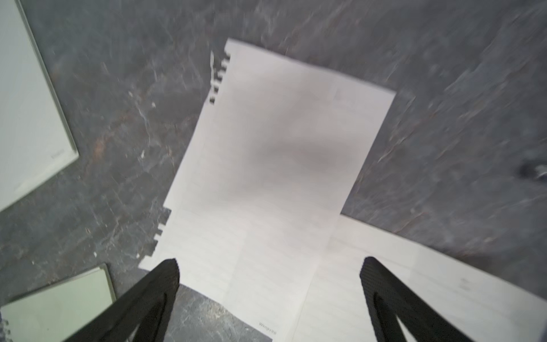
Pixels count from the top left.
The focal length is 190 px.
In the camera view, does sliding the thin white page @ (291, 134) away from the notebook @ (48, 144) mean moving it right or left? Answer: right
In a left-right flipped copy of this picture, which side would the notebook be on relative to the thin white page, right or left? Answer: right
